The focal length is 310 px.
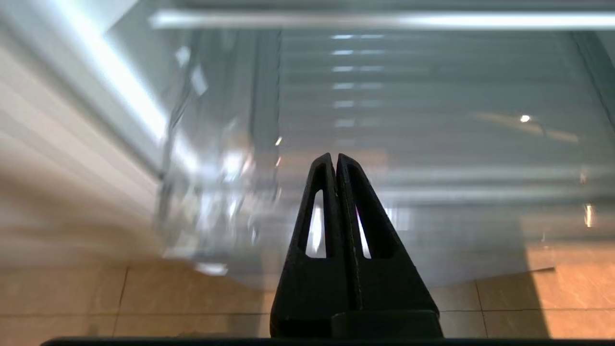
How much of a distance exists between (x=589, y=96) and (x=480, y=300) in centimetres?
89.1

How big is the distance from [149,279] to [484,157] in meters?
1.126

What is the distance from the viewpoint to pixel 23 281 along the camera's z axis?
3.460ft

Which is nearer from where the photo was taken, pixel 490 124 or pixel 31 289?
pixel 490 124

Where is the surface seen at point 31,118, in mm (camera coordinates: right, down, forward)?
(-227, -44, 251)

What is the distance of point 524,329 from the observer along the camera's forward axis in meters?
0.970

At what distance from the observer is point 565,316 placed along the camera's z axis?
98.0 cm

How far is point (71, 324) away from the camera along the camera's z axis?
3.365 ft

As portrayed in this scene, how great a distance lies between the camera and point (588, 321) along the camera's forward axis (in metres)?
0.972

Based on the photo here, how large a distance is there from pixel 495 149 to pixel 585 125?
0.099m

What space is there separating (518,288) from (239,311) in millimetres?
931

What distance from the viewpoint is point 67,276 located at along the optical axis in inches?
41.55

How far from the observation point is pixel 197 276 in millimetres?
1075

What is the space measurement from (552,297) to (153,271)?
135.2cm

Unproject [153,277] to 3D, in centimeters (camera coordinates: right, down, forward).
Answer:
(-54.2, 36.4, 107.5)

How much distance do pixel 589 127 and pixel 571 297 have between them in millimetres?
1002

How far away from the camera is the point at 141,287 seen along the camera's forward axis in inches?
41.91

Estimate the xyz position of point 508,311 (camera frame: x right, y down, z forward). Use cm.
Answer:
(64.8, 45.1, 99.2)

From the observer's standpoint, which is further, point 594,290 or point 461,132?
point 594,290

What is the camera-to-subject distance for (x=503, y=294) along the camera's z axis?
1.014m

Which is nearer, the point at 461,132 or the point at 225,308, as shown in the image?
the point at 461,132
